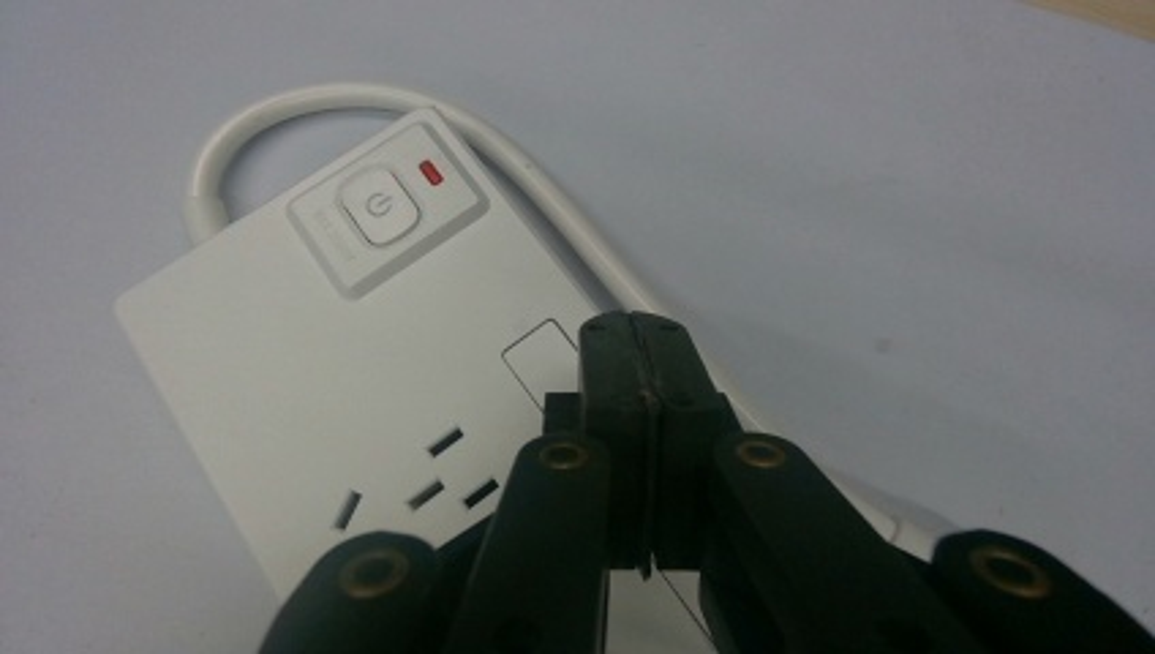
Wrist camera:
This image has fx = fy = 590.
how far away is the switch near [380, 205] from the camera in this shot
Tell me briefly.
That's 0.13 meters.
0.03 meters of clearance, enough for the switch near [380, 205]? (Y/N)
Y.
